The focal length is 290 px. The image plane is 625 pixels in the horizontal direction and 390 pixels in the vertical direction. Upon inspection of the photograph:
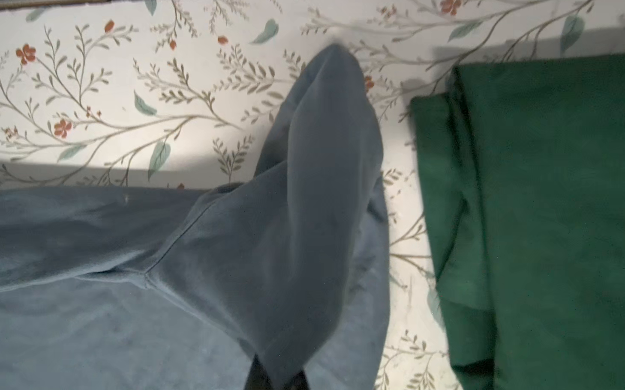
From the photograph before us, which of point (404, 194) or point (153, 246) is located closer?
point (153, 246)

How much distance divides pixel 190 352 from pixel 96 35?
266 mm

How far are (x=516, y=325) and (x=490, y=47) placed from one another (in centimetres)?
19.4

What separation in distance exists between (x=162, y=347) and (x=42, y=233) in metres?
0.127

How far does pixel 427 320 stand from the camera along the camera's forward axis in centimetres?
22.7

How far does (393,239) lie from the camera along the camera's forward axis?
0.760ft

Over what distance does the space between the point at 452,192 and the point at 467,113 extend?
0.167 ft

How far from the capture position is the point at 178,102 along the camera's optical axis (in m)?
0.234

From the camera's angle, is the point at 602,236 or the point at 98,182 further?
the point at 98,182

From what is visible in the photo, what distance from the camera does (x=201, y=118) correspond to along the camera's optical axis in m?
0.233

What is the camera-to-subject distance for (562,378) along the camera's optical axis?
185 mm

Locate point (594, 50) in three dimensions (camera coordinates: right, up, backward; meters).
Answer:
(0.216, 0.105, -0.252)

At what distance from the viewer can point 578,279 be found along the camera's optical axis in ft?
0.636

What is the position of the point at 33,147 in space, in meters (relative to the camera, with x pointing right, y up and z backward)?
(-0.241, 0.039, -0.224)

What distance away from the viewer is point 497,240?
19.1 cm

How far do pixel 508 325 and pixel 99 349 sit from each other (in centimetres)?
28.8

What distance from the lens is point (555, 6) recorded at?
25.5 cm

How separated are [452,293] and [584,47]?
20.9 cm

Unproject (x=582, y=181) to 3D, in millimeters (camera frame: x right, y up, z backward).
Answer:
(167, 8, -202)

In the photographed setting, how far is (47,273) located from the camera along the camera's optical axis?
0.196m

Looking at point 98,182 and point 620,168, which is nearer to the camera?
point 620,168
